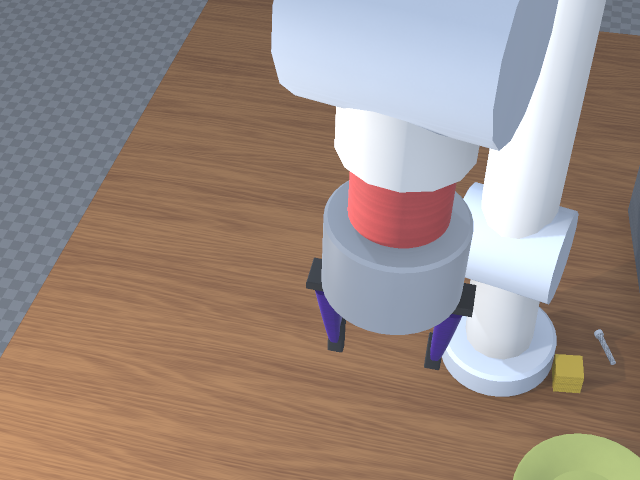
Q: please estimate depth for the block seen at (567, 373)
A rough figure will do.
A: Roughly 99 centimeters from the viewpoint.
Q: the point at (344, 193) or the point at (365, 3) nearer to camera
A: The point at (365, 3) is the nearer one.
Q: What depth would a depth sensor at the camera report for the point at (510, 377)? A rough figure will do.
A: I'd say 98 centimeters.
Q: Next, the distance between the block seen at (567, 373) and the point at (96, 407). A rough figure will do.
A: approx 49 centimeters
